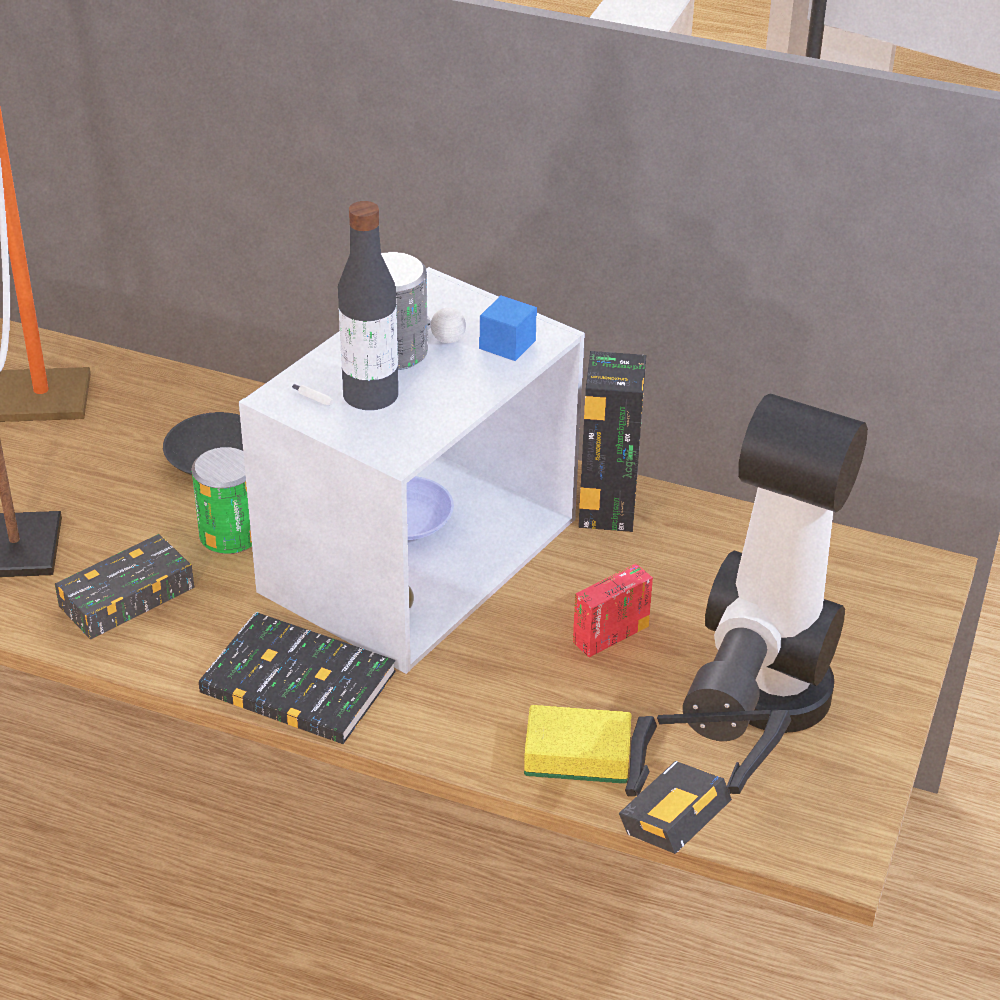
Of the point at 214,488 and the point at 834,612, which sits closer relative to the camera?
the point at 834,612

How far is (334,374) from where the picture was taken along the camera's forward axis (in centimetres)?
210.8

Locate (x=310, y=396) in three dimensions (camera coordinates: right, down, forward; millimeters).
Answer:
(-203, -111, 2068)

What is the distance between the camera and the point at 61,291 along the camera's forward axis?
3.020 m

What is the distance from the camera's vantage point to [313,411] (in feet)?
6.748

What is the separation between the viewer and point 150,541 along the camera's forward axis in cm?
225.5

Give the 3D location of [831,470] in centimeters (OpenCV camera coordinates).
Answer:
(31.1, -2.8, 181.0)

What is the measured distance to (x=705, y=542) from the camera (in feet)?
7.619

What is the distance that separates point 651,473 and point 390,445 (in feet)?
2.833

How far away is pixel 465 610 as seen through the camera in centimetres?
221.4

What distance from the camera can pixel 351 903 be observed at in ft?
9.237

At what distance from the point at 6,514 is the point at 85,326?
33.39 inches

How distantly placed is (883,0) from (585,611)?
1.795 m

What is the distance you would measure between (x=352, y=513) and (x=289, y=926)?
96.0 cm

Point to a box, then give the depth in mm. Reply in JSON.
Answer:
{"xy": [124, 586], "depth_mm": 2195}

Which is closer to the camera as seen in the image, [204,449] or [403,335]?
[403,335]

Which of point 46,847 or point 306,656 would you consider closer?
point 306,656

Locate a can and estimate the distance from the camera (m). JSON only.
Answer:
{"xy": [222, 500], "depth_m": 2.236}

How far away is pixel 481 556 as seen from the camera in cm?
228.6
